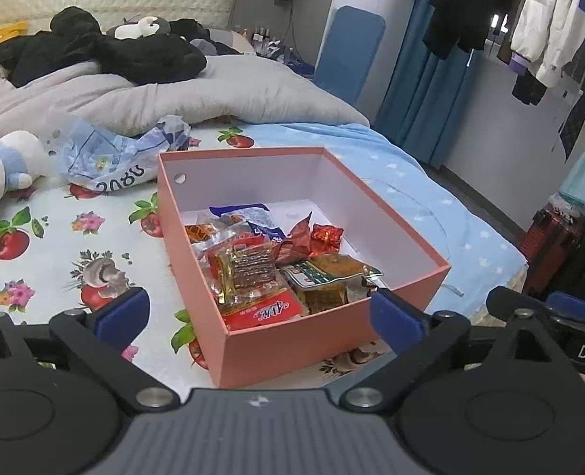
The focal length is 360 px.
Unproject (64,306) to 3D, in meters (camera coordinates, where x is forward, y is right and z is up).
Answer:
(0.384, -0.289, -0.095)

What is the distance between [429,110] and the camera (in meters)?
2.213

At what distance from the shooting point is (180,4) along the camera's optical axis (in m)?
1.617

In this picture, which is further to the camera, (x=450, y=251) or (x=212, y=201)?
(x=450, y=251)

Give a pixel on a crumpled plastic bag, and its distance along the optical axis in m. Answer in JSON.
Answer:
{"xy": [118, 153], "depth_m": 0.608}

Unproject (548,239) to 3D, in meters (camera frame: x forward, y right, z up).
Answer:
(1.368, 1.220, -0.038)

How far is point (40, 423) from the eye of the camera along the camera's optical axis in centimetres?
4.4

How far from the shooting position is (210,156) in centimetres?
54.9

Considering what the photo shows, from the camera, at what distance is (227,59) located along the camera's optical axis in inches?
44.52

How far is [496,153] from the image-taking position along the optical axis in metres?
2.042

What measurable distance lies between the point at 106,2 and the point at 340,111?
1.452 metres

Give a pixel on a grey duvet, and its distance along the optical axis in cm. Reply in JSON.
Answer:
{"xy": [23, 100], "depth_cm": 58.9}

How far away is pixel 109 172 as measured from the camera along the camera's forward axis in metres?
0.583

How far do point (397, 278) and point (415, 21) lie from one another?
7.480ft

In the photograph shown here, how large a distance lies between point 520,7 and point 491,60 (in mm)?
962

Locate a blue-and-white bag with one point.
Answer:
(247,217)

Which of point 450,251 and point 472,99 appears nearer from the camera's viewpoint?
point 450,251

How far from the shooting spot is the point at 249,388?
374 millimetres

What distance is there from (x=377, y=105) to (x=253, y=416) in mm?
2707

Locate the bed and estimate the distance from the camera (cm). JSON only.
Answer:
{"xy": [71, 253], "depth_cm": 45.2}

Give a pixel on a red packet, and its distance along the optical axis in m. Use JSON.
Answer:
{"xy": [261, 315], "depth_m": 0.386}

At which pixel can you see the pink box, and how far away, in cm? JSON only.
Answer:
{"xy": [285, 338], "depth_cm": 33.2}
